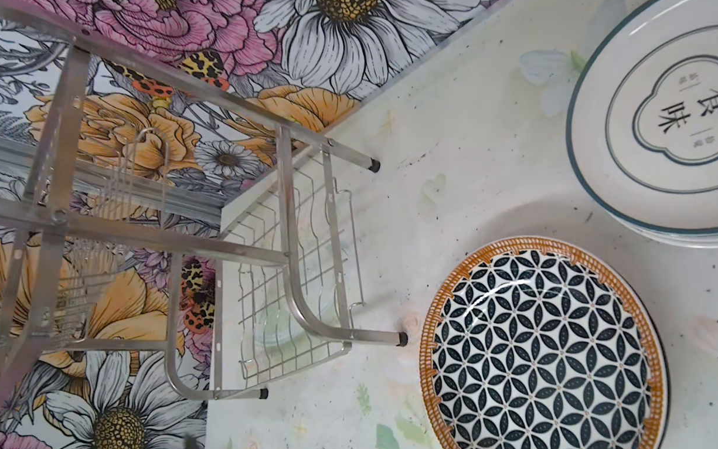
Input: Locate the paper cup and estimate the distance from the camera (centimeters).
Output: No paper cup in view
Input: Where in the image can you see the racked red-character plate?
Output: Not in view
